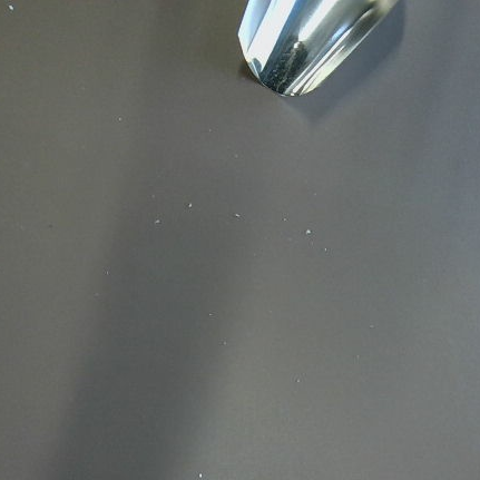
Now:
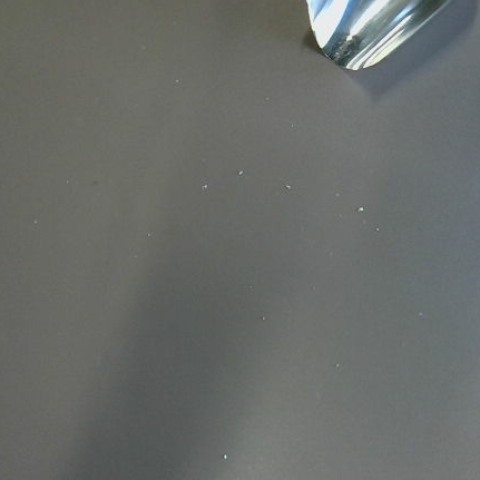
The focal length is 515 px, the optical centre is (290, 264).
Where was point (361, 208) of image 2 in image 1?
[308, 231]
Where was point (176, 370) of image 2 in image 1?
[147, 399]
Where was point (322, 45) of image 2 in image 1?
[258, 73]
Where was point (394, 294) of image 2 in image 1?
[346, 310]
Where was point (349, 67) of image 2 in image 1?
[286, 94]
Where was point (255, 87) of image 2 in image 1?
[197, 120]
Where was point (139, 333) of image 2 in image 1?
[108, 368]
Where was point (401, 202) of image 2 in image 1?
[345, 221]
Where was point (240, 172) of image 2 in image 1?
[189, 204]
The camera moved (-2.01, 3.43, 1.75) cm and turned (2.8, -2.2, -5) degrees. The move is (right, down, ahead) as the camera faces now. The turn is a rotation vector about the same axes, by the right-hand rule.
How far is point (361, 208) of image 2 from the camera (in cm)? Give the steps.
Match in image 1: (308, 231)
Lens distortion: small
Without the rotation = (308, 231) rotated by (-2.8, 2.2, 5) degrees = (329, 259)
Disparity in y = 259 - 208 = 51 px
Pixels from centre = 259 - 264 = -5 px
Depth = (focal length · move down - pixels from centre · move ahead) / disparity = (515 · 3.43 - (-5) · 1.75) / 51 = (1766.45 - (-8.75)) / 51 = 1775.2 / 51 = 34.8 cm
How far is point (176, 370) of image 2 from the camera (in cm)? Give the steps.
Match in image 1: (147, 399)
Lens distortion: small
Without the rotation = (147, 399) rotated by (-2.8, 2.2, 5) degrees = (154, 412)
Disparity in y = 412 - 370 = 42 px
Pixels from centre = 412 - 264 = 148 px
Depth = (focal length · move down - pixels from centre · move ahead) / disparity = (515 · 3.43 - 148 · 1.75) / 42 = (1766.45 - 259) / 42 = 1507.45 / 42 = 35.9 cm
